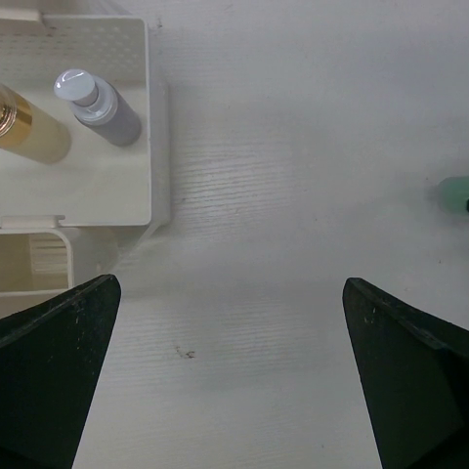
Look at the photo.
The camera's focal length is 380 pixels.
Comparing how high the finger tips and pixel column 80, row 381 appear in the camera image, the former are higher.
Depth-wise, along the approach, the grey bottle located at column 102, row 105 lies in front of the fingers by 4.7 in.
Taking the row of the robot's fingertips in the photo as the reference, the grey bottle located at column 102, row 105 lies above it.
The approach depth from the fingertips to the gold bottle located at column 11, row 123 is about 4.2 in.
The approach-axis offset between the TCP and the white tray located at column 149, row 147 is 3.7 in.
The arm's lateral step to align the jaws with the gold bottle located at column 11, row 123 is 5.1 in to the left.
